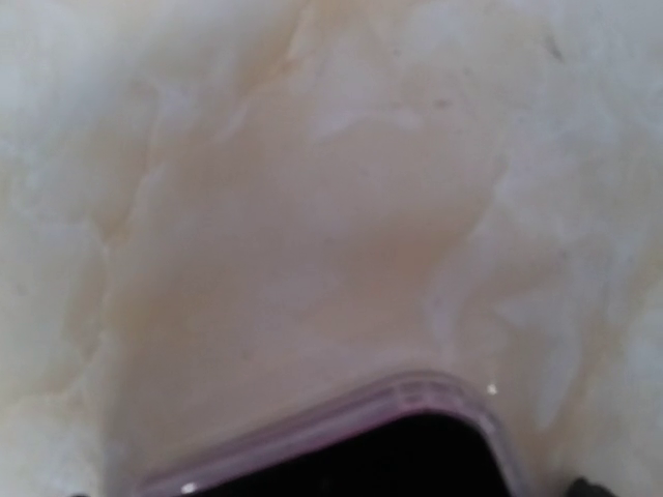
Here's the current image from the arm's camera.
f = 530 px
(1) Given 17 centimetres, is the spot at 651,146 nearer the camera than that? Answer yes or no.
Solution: yes
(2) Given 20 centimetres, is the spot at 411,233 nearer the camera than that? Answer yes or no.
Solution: yes
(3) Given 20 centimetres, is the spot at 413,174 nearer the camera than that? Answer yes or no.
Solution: yes
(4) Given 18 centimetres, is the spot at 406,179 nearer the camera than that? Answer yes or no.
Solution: yes
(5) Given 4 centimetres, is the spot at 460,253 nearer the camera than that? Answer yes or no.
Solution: no
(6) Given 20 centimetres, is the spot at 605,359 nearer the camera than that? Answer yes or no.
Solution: yes
